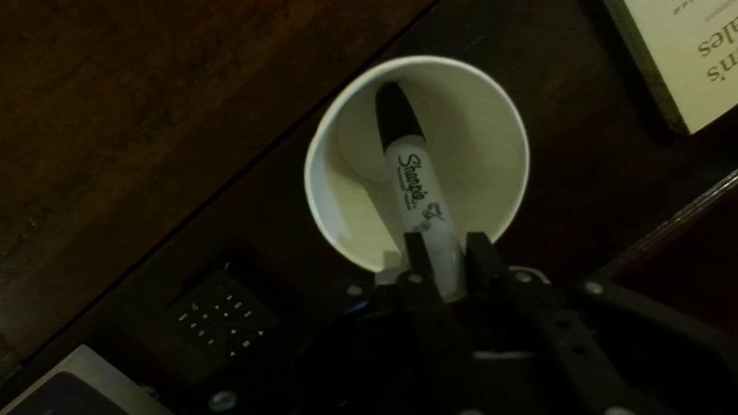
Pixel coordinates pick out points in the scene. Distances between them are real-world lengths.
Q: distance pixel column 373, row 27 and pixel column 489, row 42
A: roughly 0.072 m
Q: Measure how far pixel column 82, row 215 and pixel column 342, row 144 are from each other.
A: roughly 0.175 m
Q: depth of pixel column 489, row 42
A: roughly 0.261 m
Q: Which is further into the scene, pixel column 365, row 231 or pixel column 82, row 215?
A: pixel column 82, row 215
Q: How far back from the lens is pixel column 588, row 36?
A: roughly 0.265 m
